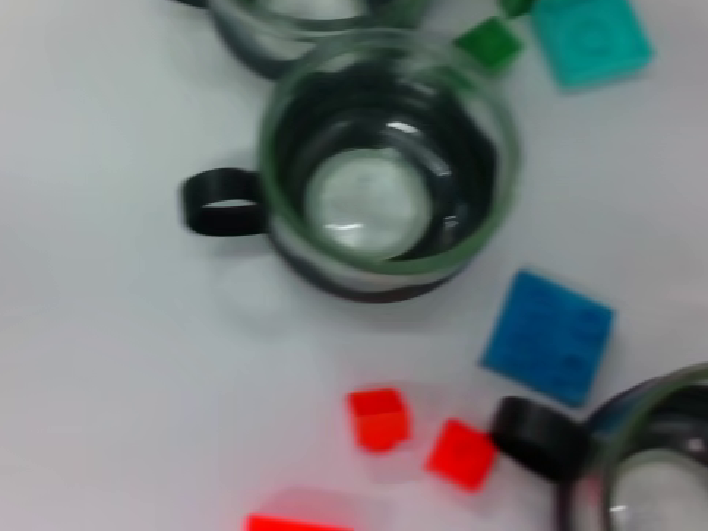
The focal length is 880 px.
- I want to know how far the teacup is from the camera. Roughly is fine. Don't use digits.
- Thirty centimetres.
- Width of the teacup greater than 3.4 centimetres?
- Yep.
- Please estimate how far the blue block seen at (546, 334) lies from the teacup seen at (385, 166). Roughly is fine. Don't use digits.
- Seven centimetres.
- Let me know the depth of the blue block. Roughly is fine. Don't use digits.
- Twenty-seven centimetres.
